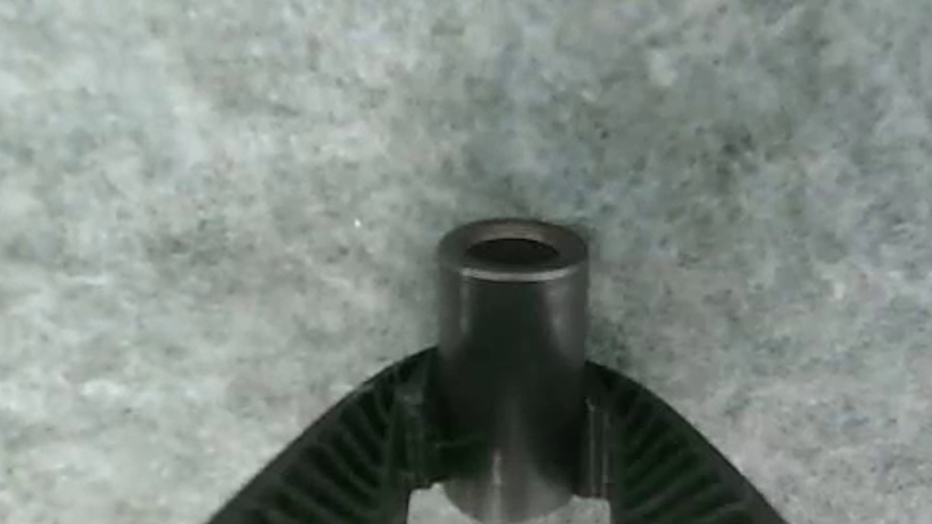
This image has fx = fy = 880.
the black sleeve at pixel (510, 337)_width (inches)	0.7
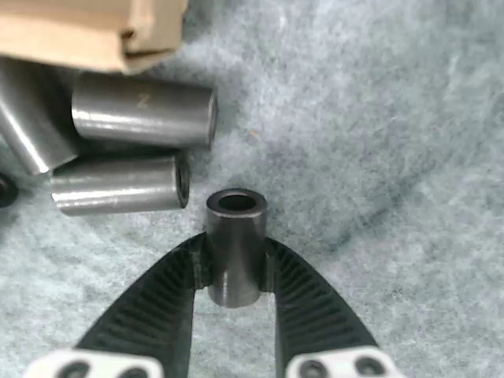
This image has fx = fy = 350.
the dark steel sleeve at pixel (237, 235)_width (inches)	0.7
